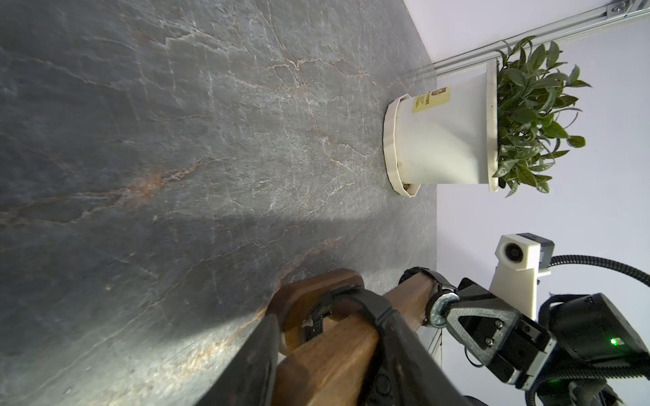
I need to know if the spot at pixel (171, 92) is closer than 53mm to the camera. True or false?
false
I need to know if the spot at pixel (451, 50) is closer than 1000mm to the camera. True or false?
true
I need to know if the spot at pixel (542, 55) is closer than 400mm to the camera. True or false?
true
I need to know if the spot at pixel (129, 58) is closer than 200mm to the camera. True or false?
true
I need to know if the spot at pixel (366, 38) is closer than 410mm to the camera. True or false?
true
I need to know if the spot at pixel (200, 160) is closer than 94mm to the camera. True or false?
false
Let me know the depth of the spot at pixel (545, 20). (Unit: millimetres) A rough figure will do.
551mm
